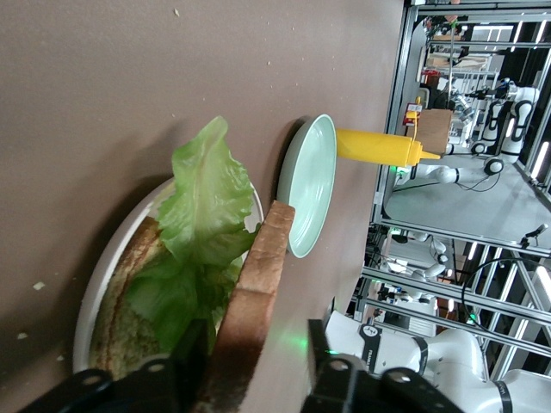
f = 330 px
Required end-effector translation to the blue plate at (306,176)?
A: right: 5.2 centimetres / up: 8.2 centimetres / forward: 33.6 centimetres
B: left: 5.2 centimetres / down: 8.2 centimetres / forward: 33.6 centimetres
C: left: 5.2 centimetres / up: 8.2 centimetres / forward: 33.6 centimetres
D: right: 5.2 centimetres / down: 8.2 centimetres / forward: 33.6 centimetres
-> A
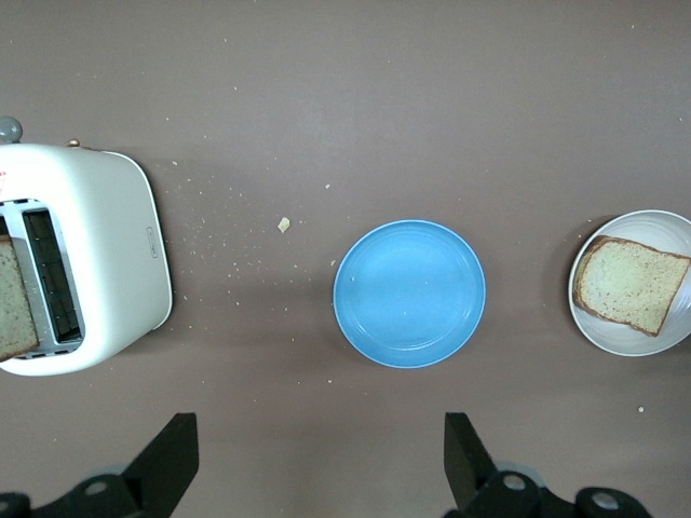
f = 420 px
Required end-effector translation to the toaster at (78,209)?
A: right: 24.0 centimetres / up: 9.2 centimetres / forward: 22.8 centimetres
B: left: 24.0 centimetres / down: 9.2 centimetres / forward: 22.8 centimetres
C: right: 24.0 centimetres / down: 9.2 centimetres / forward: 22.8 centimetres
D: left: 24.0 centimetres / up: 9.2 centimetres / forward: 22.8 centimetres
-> D
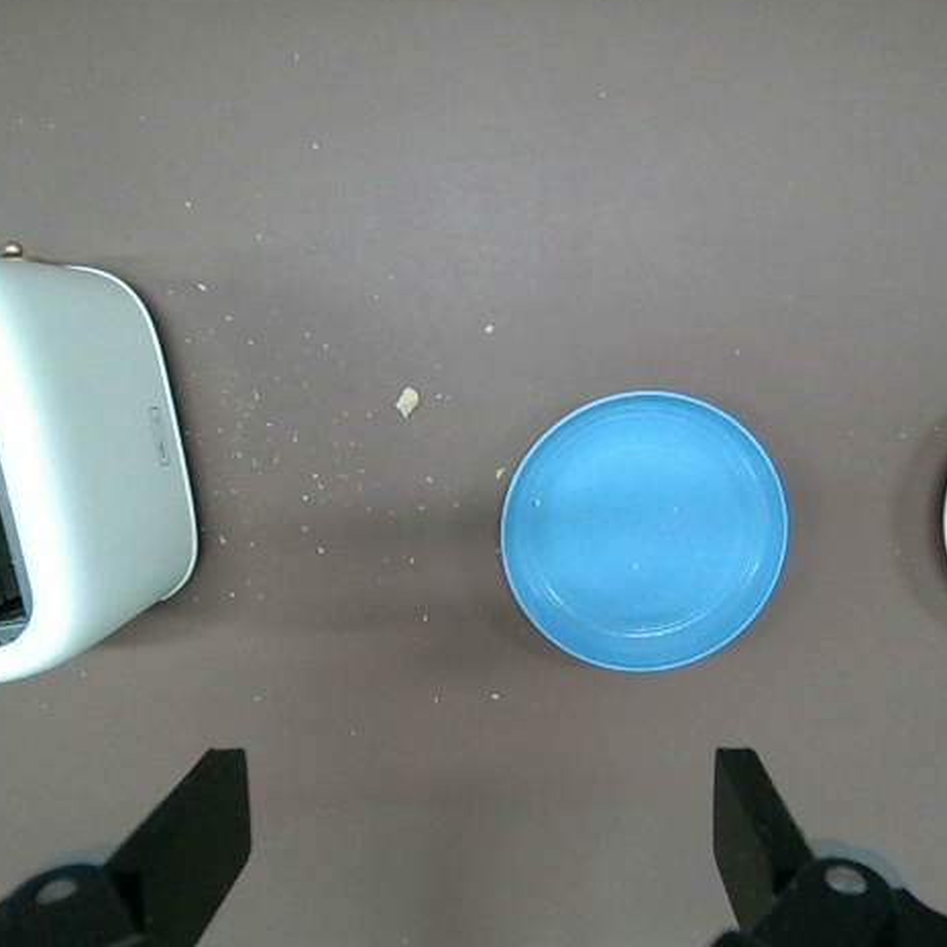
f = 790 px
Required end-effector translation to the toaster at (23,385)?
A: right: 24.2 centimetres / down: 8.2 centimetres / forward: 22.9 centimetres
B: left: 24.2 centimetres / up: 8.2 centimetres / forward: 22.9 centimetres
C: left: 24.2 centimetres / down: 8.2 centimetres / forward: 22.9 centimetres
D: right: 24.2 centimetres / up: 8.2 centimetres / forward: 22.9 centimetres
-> B
